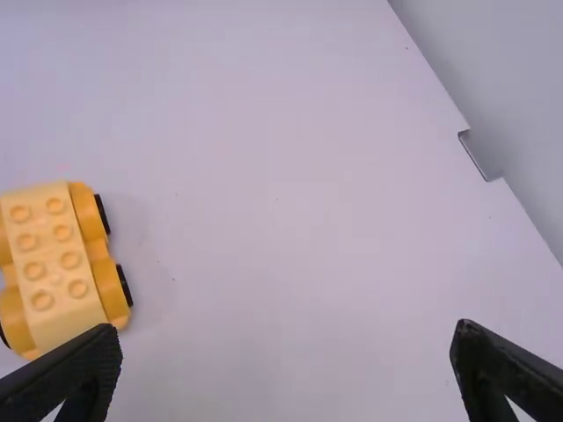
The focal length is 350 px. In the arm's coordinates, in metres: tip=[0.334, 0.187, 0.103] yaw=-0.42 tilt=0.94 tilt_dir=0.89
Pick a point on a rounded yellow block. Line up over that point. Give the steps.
Rounded yellow block: pixel (114, 302)
Going straight down, the gripper lands at: (210, 361)
Error right in the picture ~ -0.057 m
Error up in the picture ~ 0.028 m
Picture right, in the arm's axes = (cos(yaw), sin(yaw)) = (cos(-0.42), sin(-0.42)) = (0.913, -0.408)
Picture up, in the arm's axes = (-sin(yaw), cos(yaw)) = (0.408, 0.913)
Move = error right * picture right + error up * picture up = -0.057 * (0.913, -0.408) + 0.028 * (0.408, 0.913) = (-0.041, 0.049) m
New position = tip + move = (0.334, 0.187) + (-0.041, 0.049) = (0.293, 0.236) m
Distance to move = sqrt((-0.041)**2 + 0.049**2) = 0.064 m
Already lined up (within 0.02 m)? 0.064 >= 0.02, so no
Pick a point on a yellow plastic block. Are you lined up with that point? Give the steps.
Yellow plastic block: pixel (62, 301)
Going straight down, the gripper lands at: (210, 361)
Error right in the picture ~ -0.080 m
Error up in the picture ~ 0.025 m
Picture right, in the arm's axes = (cos(yaw), sin(yaw)) = (cos(-0.42), sin(-0.42)) = (0.913, -0.408)
Picture up, in the arm's axes = (-sin(yaw), cos(yaw)) = (0.408, 0.913)
Move = error right * picture right + error up * picture up = -0.080 * (0.913, -0.408) + 0.025 * (0.408, 0.913) = (-0.063, 0.055) m
New position = tip + move = (0.334, 0.187) + (-0.063, 0.055) = (0.271, 0.242) m
Distance to move = sqrt((-0.063)**2 + 0.055**2) = 0.084 m
Lined up (within 0.02 m)? 0.084 >= 0.02, so no
